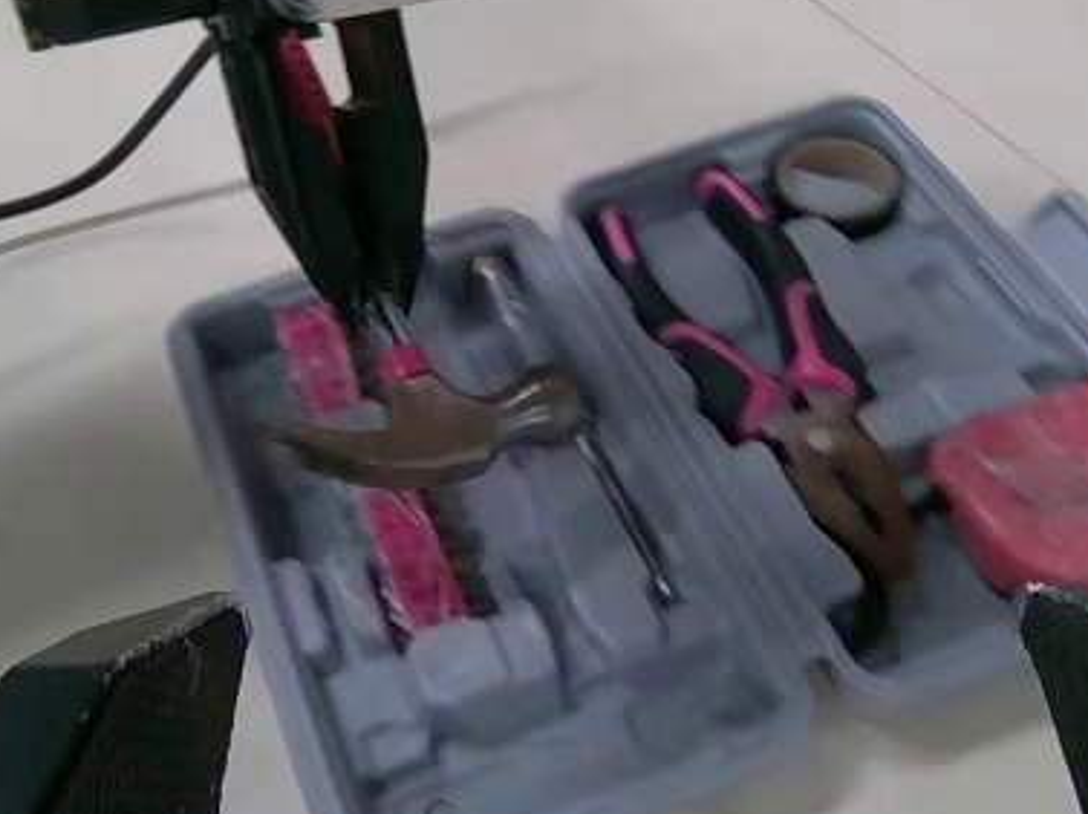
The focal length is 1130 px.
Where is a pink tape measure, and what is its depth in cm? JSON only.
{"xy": [1063, 492], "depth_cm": 29.0}
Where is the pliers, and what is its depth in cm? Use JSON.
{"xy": [809, 434], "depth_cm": 31.2}
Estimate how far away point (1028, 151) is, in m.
0.387
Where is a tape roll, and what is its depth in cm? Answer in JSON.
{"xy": [838, 209], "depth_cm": 36.4}
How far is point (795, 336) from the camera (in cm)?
32.9
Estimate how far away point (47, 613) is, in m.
0.319
